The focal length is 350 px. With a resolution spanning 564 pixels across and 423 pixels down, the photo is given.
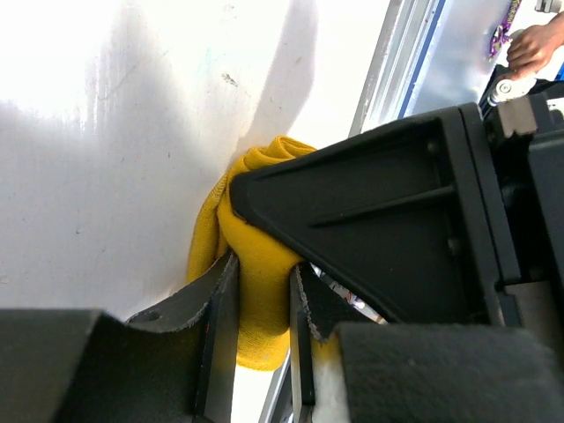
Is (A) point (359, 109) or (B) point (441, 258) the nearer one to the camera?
(B) point (441, 258)

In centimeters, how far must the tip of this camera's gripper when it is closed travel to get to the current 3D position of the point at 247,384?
16.3

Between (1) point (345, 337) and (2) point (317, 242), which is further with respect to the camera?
(2) point (317, 242)

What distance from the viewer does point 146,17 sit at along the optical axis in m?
0.084

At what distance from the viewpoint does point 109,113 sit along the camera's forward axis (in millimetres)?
87

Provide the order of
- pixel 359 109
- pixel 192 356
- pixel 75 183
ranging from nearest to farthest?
pixel 192 356, pixel 75 183, pixel 359 109

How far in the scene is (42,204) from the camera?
83 mm

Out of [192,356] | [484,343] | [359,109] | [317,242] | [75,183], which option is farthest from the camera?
[359,109]

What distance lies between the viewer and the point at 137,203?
0.347 feet

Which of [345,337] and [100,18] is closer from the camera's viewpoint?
[345,337]

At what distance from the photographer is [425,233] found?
0.344 ft

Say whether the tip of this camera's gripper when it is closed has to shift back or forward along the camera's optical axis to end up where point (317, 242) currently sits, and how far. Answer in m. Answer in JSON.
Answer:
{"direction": "back", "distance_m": 0.033}

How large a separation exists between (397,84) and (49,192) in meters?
0.229

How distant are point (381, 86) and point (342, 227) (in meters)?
0.147

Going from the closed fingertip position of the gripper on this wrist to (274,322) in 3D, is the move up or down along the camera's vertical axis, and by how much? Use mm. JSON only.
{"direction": "down", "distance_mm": 25}

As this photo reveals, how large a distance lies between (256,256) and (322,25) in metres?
0.101

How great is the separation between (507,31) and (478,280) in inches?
22.28

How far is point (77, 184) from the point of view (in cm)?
8.8

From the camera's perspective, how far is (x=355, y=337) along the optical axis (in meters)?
0.037

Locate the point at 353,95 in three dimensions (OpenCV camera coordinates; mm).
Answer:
(42, -69, 200)

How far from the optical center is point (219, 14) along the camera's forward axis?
0.331 feet

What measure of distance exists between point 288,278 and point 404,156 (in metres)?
0.058

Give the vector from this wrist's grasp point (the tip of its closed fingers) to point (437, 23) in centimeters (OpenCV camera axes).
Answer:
(12.0, -15.6, 9.9)

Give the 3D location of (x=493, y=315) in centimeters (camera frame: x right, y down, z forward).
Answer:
(5.5, 2.6, 8.9)

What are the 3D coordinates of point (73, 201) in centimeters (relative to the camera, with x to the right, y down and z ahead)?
(-5.4, -0.3, 8.9)

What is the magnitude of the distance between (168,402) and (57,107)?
67 millimetres

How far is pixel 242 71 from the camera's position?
0.119 meters
